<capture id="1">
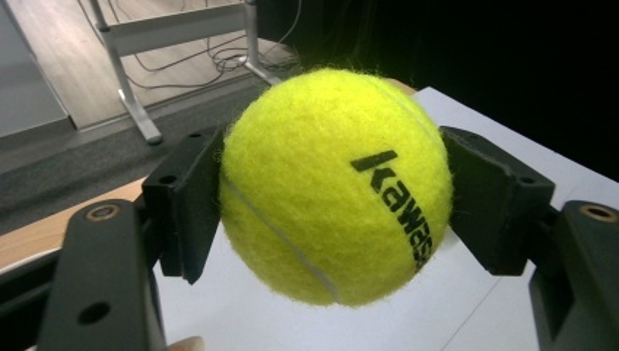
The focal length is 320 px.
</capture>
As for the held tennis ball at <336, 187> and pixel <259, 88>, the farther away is pixel <259, 88>.
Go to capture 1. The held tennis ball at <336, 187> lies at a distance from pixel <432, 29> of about 1482 mm.
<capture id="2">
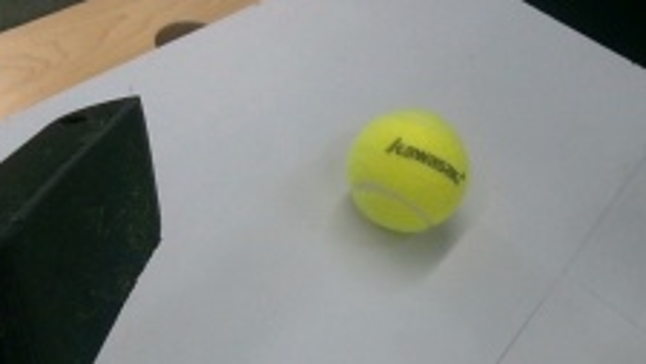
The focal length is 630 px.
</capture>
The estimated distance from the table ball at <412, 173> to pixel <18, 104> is 267 mm.
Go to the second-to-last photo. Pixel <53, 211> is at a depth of 1190 mm.
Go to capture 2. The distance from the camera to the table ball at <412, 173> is 313 mm.
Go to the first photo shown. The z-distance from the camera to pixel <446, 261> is 360 mm.
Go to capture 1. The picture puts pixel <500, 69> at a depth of 1116 mm.
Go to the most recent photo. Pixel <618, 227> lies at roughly 380 mm from the camera.
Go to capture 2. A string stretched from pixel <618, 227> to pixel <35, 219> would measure 380 mm.
